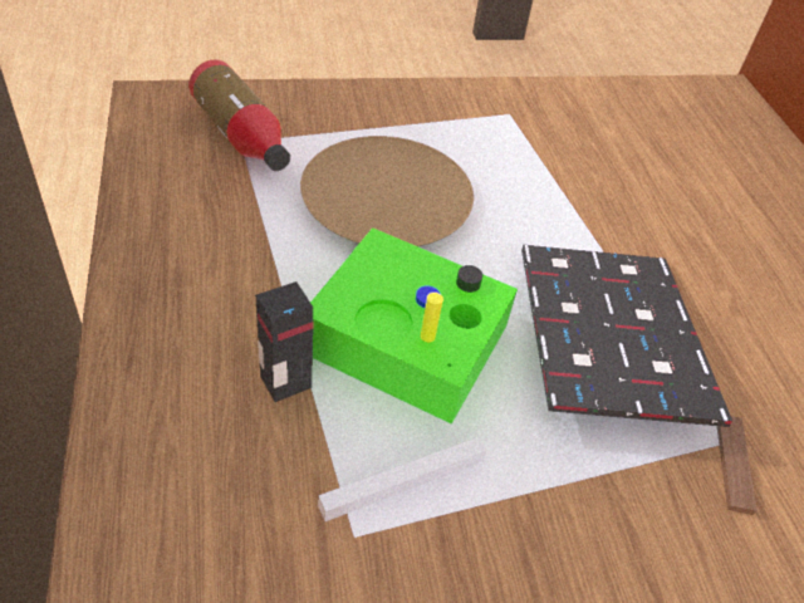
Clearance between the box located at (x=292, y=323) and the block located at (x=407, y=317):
1.3 cm
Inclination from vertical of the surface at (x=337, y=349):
0°
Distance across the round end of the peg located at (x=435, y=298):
1.4 cm
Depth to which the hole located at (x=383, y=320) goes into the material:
0.6 cm
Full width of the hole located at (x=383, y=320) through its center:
5.5 cm
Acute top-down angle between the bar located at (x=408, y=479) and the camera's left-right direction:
25°
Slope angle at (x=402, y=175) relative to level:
0°
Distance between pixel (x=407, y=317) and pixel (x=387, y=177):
28.2 cm
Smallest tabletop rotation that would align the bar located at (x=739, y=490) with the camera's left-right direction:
80°
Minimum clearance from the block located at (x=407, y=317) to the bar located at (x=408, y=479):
3.1 cm
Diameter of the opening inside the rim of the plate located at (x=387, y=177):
20.7 cm
